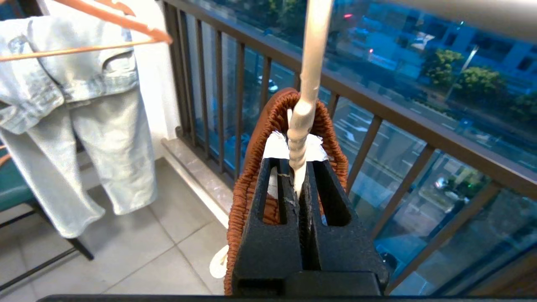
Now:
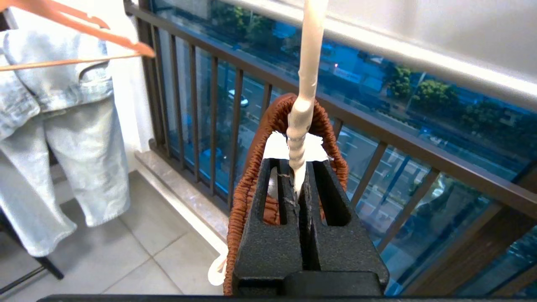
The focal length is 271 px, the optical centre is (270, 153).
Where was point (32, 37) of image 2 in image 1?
[55, 25]
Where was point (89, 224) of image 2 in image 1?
[116, 212]
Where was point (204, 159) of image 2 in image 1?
[229, 149]
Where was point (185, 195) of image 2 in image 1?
[209, 185]
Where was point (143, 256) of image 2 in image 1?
[168, 243]
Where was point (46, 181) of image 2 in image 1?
[73, 169]
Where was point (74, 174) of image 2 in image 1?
[101, 164]
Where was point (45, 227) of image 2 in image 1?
[74, 211]
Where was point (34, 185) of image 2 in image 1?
[62, 172]
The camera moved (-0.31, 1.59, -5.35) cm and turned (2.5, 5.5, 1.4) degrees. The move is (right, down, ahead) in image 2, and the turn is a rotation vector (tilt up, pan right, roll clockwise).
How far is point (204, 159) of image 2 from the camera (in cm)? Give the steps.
Same point in image 1: (229, 149)
Lens distortion: small
Without the rotation = (229, 149) rotated by (-2.5, -5.5, -1.4) degrees = (202, 162)
Shift in y = 162 - 159 = 3 px, too small to triangulate
Depth by eye ≈ 139.2 cm
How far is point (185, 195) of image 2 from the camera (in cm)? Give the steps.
Same point in image 1: (209, 185)
Lens distortion: small
Without the rotation = (209, 185) rotated by (-2.5, -5.5, -1.4) degrees = (181, 200)
Shift in y = 200 - 195 = 5 px, too small to triangulate
Depth by eye ≈ 148.6 cm
